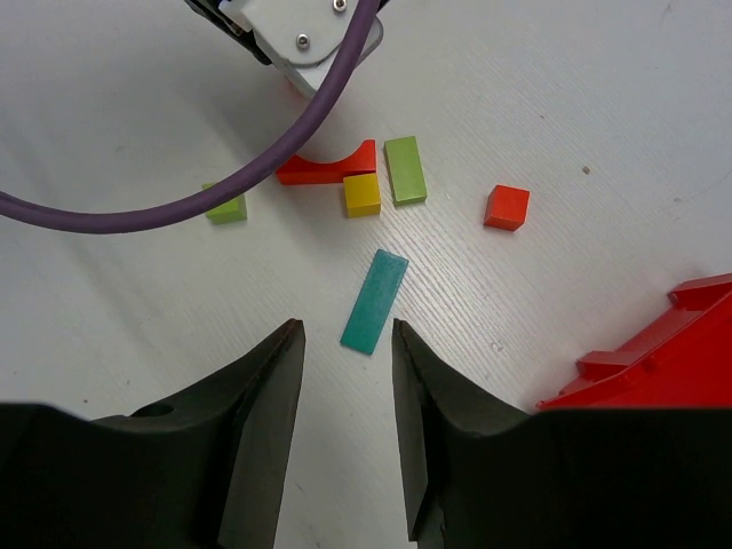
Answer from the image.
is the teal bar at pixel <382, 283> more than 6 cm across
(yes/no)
no
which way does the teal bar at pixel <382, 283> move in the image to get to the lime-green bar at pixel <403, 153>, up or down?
up
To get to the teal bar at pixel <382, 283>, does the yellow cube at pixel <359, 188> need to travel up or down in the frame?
down
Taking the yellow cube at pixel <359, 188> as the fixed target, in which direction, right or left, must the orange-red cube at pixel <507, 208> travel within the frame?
left
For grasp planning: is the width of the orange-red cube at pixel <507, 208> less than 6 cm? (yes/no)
yes
